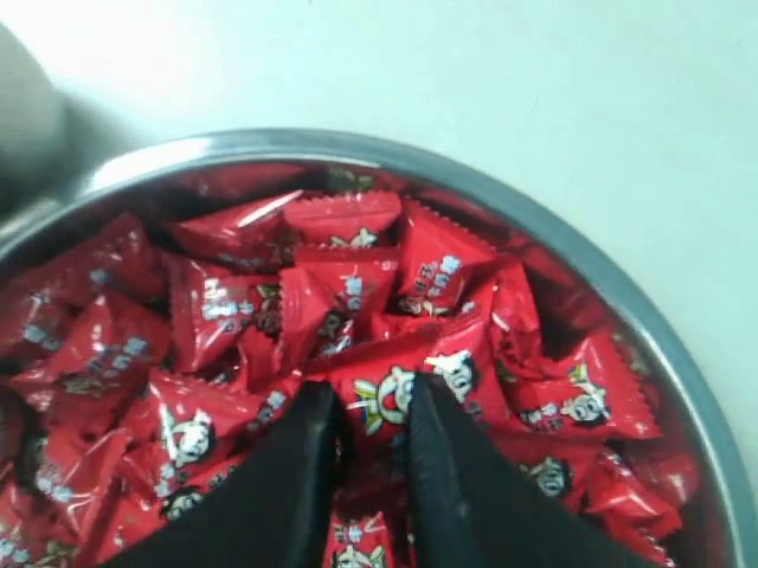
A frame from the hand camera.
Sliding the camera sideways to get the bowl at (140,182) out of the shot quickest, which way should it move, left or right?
Right.
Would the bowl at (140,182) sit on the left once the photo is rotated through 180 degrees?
No.
